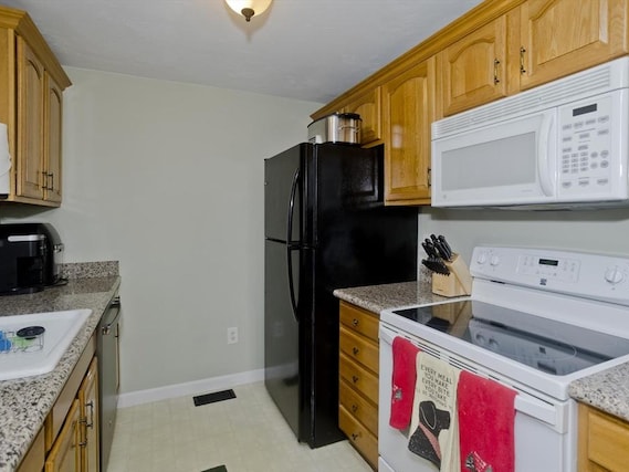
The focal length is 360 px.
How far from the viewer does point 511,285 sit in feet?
5.42

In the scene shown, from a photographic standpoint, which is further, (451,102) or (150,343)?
(150,343)

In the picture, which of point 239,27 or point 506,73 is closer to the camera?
point 506,73

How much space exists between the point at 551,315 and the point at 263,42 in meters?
1.91

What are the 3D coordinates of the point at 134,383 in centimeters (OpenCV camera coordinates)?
(-123, 100, 246)

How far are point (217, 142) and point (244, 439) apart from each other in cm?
197

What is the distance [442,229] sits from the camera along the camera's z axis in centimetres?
217

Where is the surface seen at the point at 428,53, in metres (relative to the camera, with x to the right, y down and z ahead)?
(0.55, -0.89, 1.75)

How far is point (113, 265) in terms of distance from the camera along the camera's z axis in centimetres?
238

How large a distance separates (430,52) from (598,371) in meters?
1.49

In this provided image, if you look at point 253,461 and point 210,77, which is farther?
point 210,77

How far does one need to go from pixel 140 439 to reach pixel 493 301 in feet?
6.84

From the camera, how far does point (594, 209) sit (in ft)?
4.68

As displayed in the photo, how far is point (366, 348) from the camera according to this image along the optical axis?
5.76 feet

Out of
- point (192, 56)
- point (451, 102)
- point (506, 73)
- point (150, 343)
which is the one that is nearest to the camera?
point (506, 73)

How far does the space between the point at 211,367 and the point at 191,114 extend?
1.85 meters

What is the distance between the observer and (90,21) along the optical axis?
174cm

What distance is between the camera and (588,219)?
1461 millimetres

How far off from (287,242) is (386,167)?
0.72 metres

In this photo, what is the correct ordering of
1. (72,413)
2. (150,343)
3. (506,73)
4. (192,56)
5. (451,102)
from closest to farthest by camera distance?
(72,413) < (506,73) < (451,102) < (192,56) < (150,343)

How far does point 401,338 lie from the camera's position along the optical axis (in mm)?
1439

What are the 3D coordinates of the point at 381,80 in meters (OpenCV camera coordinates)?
(0.39, -0.91, 2.09)

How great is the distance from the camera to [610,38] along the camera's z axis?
1.08 meters
